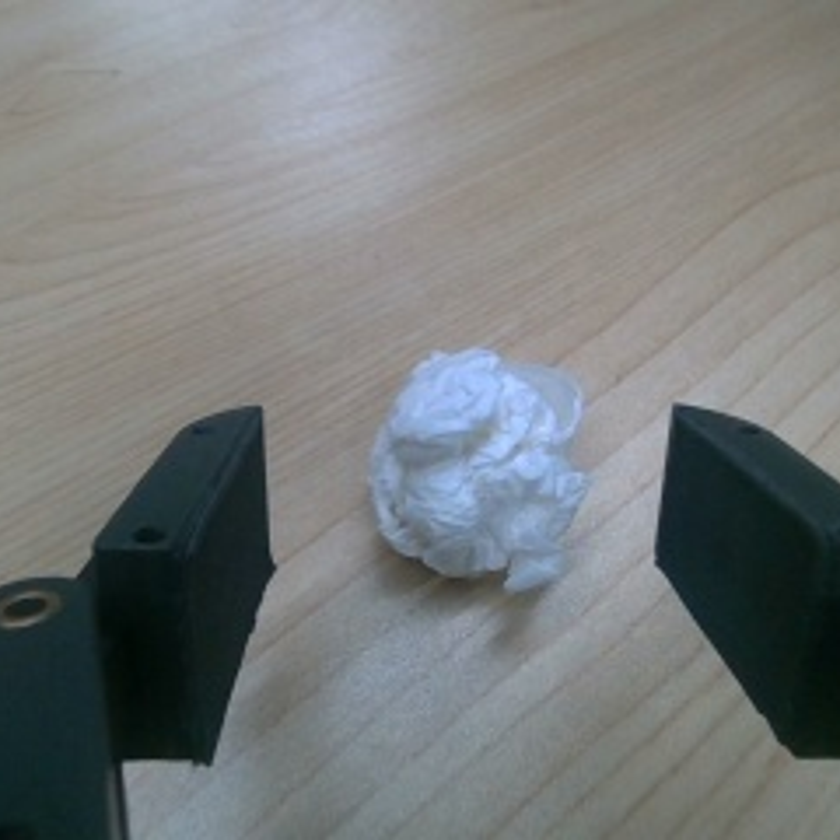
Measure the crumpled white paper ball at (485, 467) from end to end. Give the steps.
Physical size ≈ 3.3 cm
Edge pixels: (375, 439), (582, 493)
Size in pixels = √((582 - 375)² + (493 - 439)²) = 214 px
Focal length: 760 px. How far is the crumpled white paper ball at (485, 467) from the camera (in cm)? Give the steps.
Distance from the camera = focal length · physical size / size in pixels = 760 · 3.3 / 214 = 11.7 cm
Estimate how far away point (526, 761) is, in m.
0.119
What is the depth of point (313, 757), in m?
0.120
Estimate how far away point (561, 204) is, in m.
0.187
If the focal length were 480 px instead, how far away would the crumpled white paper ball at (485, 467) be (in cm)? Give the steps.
Distance from the camera = focal length · physical size / size in pixels = 480 · 3.3 / 214 = 7.4 cm
